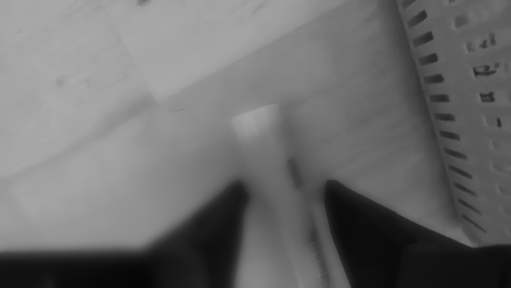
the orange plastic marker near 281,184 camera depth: 4 inches
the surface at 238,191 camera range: 4 inches
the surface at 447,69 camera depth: 3 inches
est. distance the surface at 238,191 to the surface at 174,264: 2 inches
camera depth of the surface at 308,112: 4 inches
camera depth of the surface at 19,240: 4 inches
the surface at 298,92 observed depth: 4 inches
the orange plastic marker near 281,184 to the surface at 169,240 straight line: 2 inches
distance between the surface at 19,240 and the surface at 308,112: 5 inches
